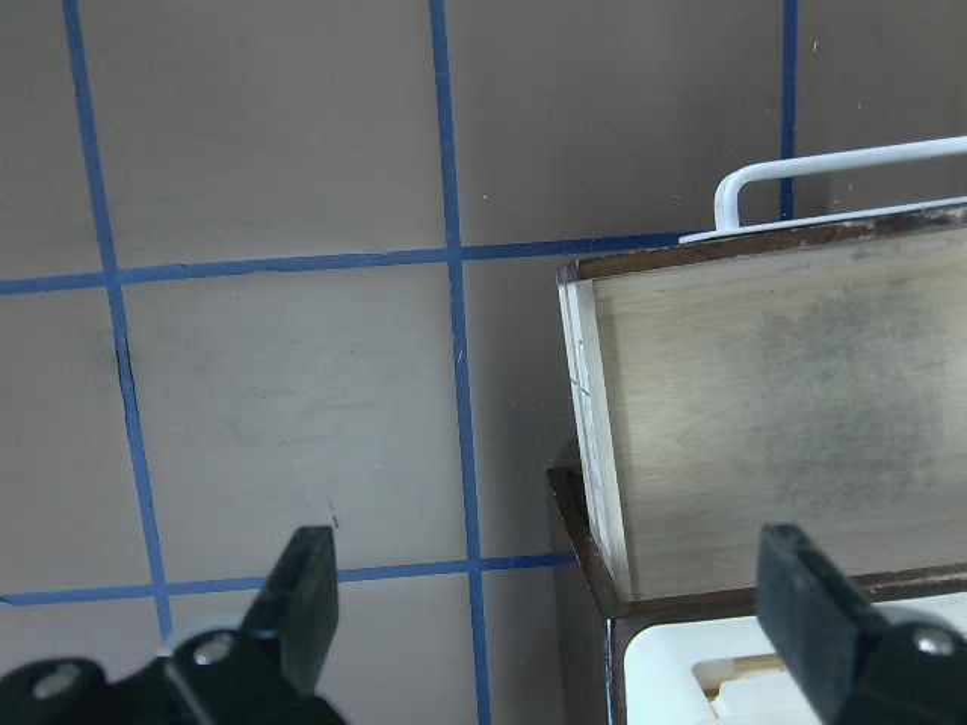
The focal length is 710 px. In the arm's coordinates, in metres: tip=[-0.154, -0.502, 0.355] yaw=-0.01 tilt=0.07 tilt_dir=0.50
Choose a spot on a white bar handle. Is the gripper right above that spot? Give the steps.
White bar handle: at (942, 147)
Going straight down, the gripper lands at: (491, 331)
Error right in the picture ≈ 0.222 m
Error up in the picture ≈ 0.108 m
Picture right, in the arm's axes = (cos(yaw), sin(yaw)) = (cos(-0.01), sin(-0.01)) = (1.000, -0.010)
Picture up, in the arm's axes = (-sin(yaw), cos(yaw)) = (0.010, 1.000)
Move = error right × picture right + error up × picture up = 0.222 × (1.000, -0.010) + 0.108 × (0.010, 1.000) = (0.223, 0.106) m
New position = tip + move = (-0.154, -0.502) + (0.223, 0.106) = (0.069, -0.396) m
Distance to move = √(0.223² + 0.106²) = 0.247 m
Lined up (within 0.02 m)? 0.247 ≥ 0.02, so no
